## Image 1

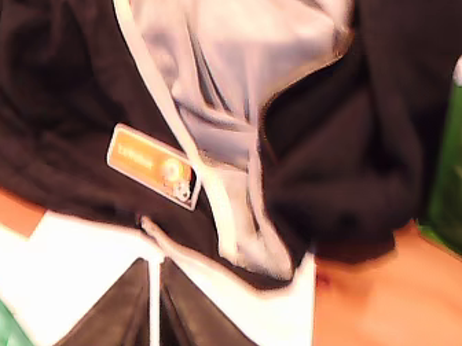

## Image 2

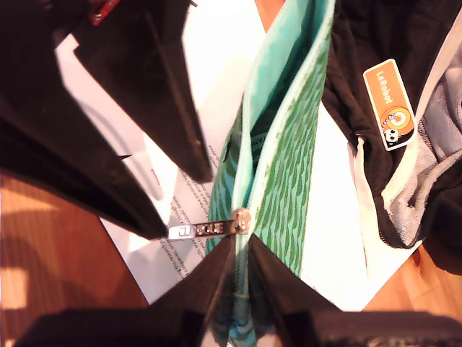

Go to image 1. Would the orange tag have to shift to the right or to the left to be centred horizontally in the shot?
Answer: right
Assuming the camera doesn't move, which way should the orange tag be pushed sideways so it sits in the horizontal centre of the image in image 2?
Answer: left
